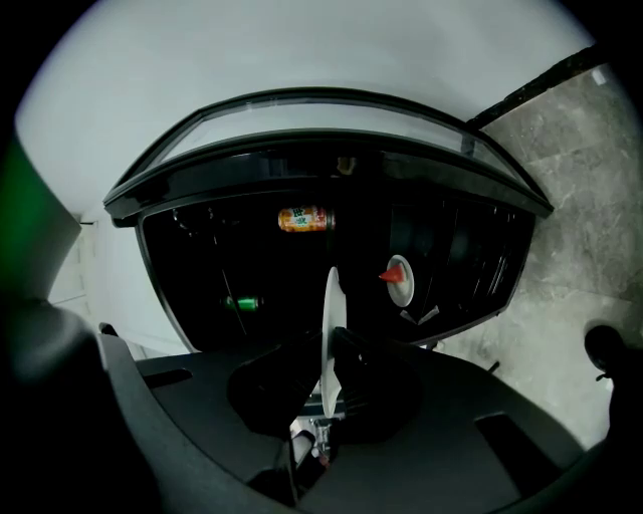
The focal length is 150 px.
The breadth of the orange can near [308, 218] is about 5.5 centimetres.
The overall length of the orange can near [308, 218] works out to 12.2 centimetres.
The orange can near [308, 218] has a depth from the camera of 32.2 centimetres.
